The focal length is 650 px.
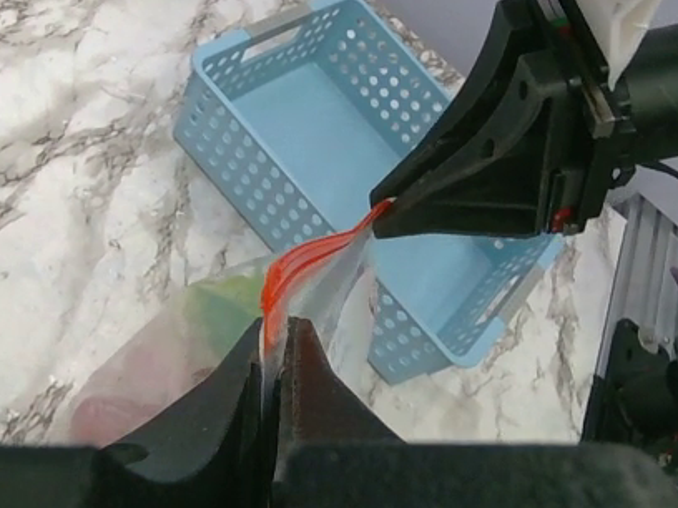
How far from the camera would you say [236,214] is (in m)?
0.511

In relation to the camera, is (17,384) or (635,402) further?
(635,402)

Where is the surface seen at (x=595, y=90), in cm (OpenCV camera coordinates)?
(9.4, -6.0, 24.2)

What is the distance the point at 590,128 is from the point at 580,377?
446mm

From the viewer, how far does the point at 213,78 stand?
0.494m

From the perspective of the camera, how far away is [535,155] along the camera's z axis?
0.276 meters

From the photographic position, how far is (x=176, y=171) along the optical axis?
0.500m

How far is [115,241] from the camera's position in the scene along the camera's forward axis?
44.8 cm

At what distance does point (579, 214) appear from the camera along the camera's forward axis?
0.297 meters

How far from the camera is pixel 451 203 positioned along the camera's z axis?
1.017 ft

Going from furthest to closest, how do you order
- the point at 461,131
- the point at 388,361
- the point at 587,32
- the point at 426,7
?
the point at 426,7
the point at 388,361
the point at 461,131
the point at 587,32

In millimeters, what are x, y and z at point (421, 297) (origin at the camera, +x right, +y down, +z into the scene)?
(71, 38, 568)

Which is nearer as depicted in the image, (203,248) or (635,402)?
(203,248)

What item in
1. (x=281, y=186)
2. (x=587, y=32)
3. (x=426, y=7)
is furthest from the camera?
(x=426, y=7)

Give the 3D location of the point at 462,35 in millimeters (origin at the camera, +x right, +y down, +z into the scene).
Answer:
(146, -260, 778)

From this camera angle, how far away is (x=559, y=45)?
24.9 centimetres

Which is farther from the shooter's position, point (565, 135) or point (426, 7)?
point (426, 7)

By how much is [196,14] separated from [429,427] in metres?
0.415

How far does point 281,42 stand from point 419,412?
0.353 m

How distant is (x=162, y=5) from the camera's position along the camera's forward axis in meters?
0.571

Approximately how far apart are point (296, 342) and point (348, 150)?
0.494 m

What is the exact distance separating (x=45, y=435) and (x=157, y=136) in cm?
24.1

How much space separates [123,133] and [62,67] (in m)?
0.071
